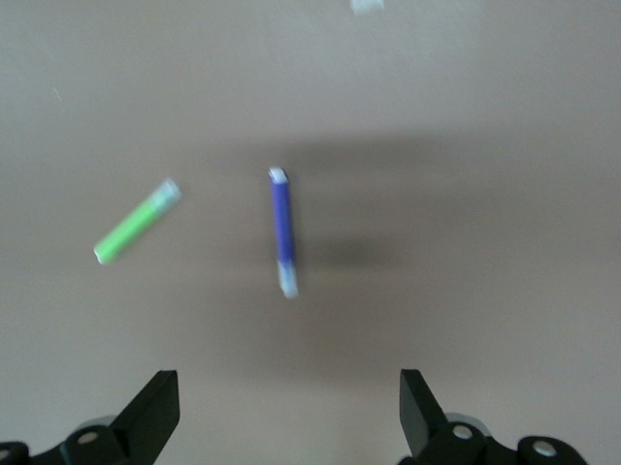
Prompt: Suppose the image were accidentally flipped horizontally. Would the green pen located at (137, 222) then show up to the left or right of the purple pen located at (282, 230)?
Response: right

Prompt: Which side of the green pen located at (137, 222), left or right in the camera view, faces away from the purple pen located at (282, 230)?
Response: left

